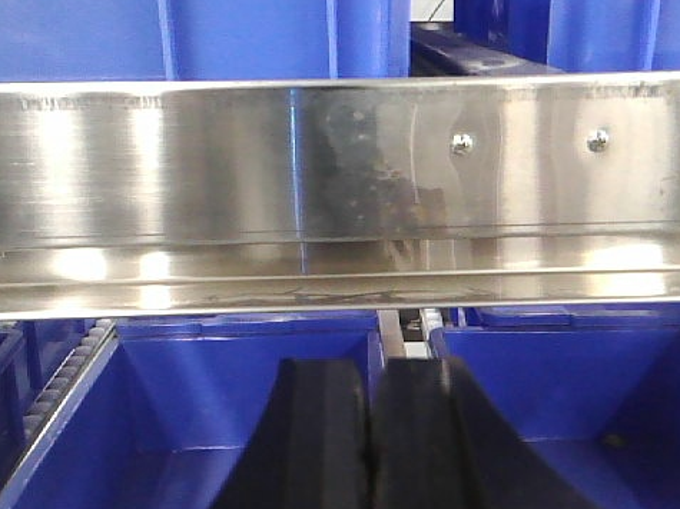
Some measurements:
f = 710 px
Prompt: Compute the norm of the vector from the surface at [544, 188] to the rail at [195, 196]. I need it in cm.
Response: 14.1

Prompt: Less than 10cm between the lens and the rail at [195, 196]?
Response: no

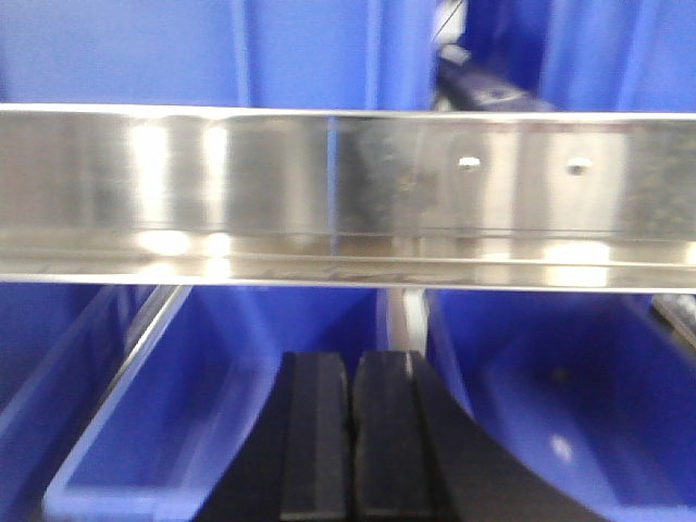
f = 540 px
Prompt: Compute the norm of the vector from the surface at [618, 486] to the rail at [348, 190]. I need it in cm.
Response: 74.9

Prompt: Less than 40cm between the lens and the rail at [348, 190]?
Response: yes

